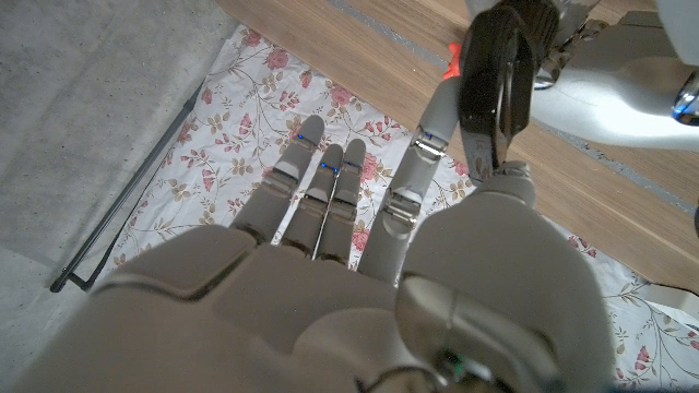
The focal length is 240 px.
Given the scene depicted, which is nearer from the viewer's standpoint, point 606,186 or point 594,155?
point 594,155

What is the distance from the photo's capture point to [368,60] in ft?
1.59

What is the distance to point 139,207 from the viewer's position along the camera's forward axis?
0.68 meters

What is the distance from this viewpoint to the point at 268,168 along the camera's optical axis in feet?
2.21

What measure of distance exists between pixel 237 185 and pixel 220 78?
0.28 m

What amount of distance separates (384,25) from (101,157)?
74.5 cm

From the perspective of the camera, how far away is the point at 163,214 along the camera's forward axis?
0.67 meters

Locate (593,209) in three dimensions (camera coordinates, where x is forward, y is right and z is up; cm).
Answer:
(47.7, 47.1, -0.7)

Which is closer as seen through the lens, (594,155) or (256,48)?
(594,155)

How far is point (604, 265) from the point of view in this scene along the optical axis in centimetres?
60.6

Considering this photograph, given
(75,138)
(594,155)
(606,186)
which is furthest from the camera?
(75,138)

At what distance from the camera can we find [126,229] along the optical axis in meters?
0.68

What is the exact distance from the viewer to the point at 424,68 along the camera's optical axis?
1.359 feet

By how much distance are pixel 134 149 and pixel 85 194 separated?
6.09 inches

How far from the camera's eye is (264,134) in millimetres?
675

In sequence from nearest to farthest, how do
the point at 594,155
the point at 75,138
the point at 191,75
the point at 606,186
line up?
the point at 594,155 → the point at 606,186 → the point at 75,138 → the point at 191,75

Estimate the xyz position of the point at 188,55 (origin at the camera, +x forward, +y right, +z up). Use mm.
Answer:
(669, -456, 382)

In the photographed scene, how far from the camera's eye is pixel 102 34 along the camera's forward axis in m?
0.50

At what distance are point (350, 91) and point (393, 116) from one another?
13.5 cm

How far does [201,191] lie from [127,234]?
23.8 centimetres

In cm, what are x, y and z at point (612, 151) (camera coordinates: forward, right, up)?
(34.1, 36.2, 7.0)

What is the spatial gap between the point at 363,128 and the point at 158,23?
1.749ft

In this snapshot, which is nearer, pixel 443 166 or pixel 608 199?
pixel 608 199
